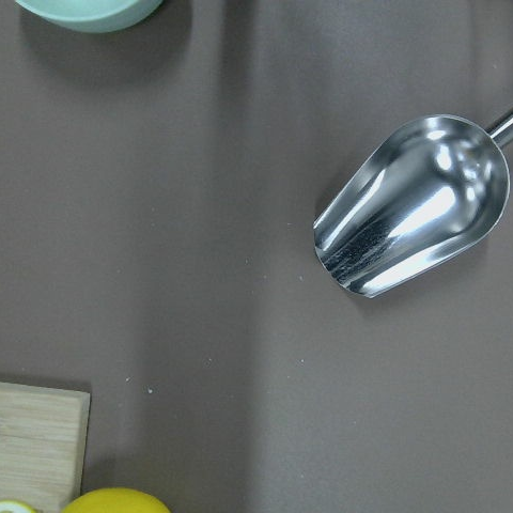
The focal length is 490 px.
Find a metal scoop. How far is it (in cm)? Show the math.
Position in the image: (426, 197)
Endpoints: (422, 118), (505, 201)
Size in pixels = √((505 - 422)² + (201 - 118)²) = 117 px
Actual size ≈ 8.2 cm
Distance = focal length × actual size / size in pixels = 490 × 8.2 / 117 = 34.3 cm
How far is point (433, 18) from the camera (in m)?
0.392
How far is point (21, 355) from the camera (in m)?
0.379
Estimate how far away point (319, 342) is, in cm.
38.0
